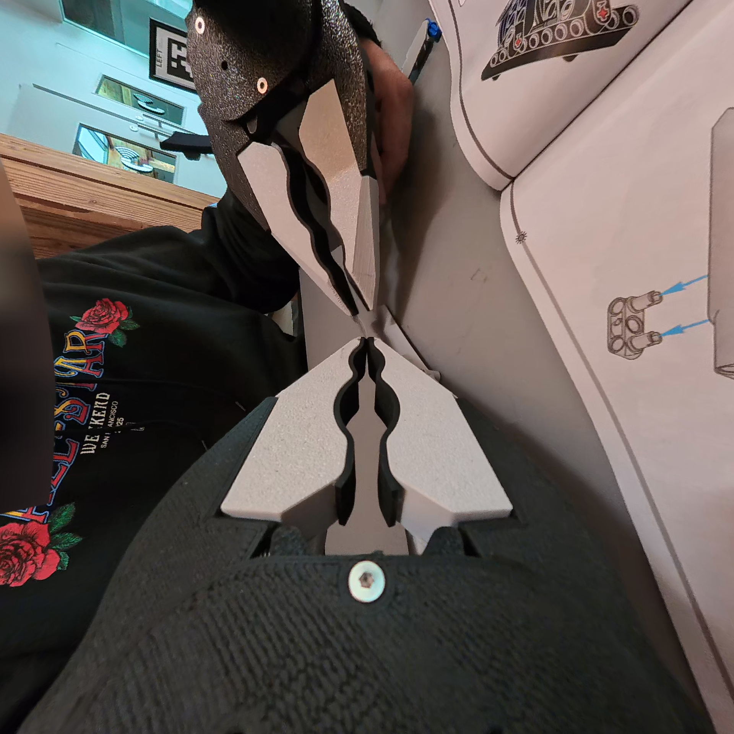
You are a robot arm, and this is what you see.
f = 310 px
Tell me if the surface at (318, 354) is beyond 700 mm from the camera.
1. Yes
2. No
2
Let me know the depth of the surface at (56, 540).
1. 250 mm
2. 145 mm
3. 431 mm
1
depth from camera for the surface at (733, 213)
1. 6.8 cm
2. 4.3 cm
1
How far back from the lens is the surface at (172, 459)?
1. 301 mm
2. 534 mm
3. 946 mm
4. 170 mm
1
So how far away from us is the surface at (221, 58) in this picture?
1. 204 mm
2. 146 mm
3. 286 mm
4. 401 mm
2
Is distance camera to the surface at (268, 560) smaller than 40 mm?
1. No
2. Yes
1
